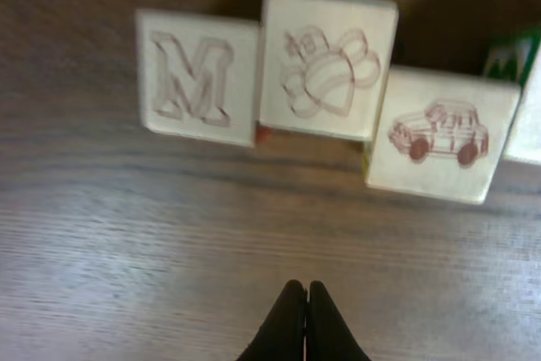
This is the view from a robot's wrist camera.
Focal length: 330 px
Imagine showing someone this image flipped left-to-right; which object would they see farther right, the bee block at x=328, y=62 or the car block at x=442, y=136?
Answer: the bee block
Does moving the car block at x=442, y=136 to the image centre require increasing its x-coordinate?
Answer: no
